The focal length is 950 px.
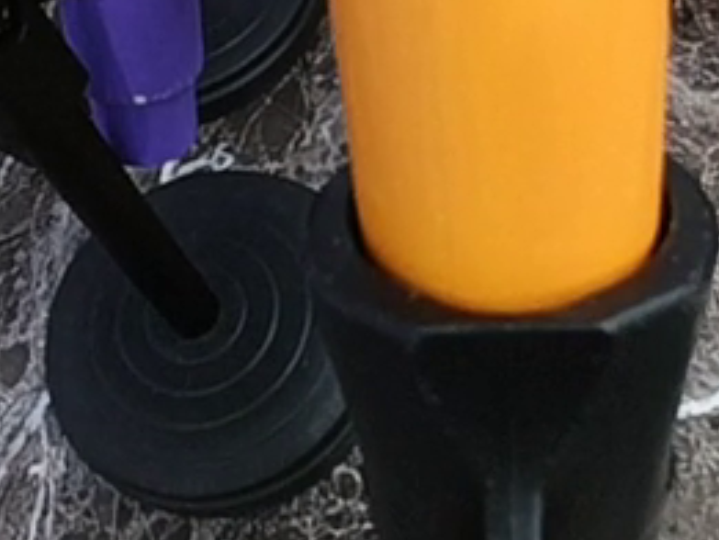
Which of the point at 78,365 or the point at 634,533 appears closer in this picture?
the point at 634,533

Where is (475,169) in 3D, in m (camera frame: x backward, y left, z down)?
(-0.080, -0.010, -0.009)

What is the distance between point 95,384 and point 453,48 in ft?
0.760

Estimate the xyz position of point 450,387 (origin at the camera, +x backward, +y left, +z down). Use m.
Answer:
(-0.085, -0.008, 0.011)

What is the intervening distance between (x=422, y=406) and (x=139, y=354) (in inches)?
8.13

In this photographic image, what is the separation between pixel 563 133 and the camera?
0.254 feet

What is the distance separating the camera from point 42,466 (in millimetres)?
289

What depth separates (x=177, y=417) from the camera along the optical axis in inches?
10.69

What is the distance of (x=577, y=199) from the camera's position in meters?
0.081

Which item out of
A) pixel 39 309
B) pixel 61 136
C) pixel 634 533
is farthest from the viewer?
pixel 39 309

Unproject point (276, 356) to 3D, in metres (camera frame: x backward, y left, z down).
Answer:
(-0.273, 0.024, 0.025)

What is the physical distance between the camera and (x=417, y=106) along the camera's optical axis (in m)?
0.079

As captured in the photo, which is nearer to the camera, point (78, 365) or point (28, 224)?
point (78, 365)

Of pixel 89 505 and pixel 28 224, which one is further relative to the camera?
pixel 28 224

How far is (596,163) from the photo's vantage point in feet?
0.261

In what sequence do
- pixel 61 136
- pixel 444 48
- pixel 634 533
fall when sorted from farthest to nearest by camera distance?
pixel 61 136 → pixel 634 533 → pixel 444 48

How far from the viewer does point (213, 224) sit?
29.8cm

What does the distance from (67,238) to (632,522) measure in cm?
26.8

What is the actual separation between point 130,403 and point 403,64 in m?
0.219

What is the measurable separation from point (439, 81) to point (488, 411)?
0.031 meters

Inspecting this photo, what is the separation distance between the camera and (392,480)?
0.316 feet

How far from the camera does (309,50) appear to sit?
0.344 meters

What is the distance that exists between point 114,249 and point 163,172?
0.101m
